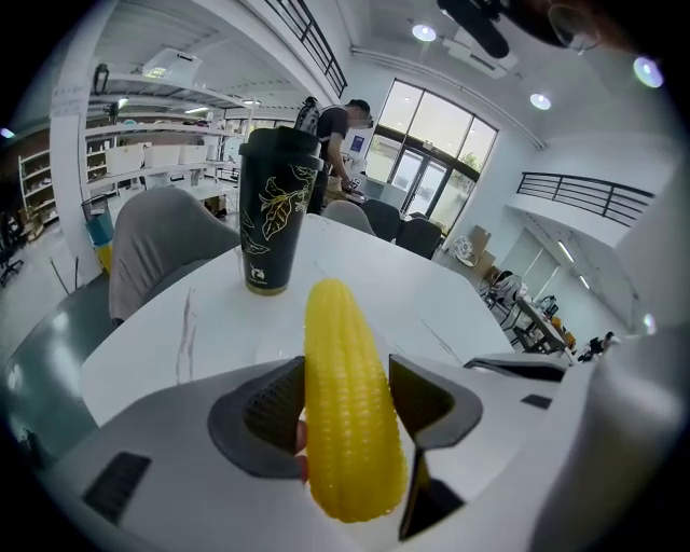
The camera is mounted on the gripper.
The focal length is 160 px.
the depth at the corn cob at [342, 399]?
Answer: 3.4 inches.
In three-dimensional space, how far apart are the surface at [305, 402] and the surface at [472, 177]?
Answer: 228.9 inches.
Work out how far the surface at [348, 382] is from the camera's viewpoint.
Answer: 3.7 inches.
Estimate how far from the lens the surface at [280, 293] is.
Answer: 8.7 inches.
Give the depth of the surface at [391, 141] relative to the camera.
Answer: 143.7 inches.
